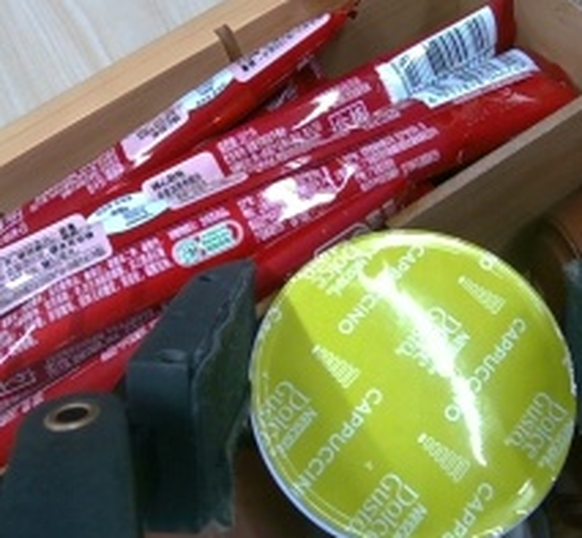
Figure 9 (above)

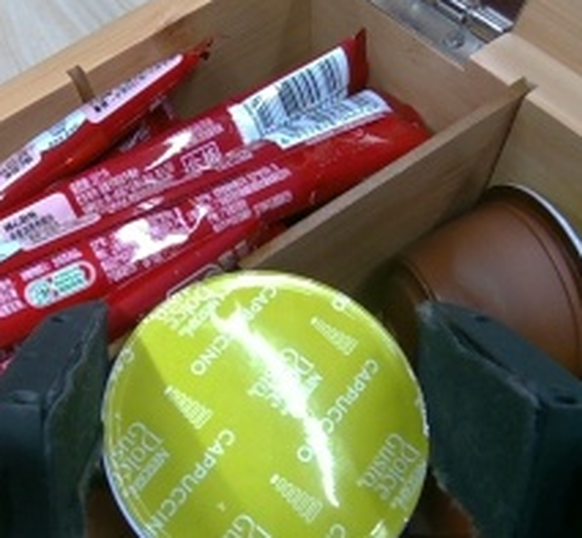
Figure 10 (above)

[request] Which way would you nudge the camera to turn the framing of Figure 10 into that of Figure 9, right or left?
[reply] left
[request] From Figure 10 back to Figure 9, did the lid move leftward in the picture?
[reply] no
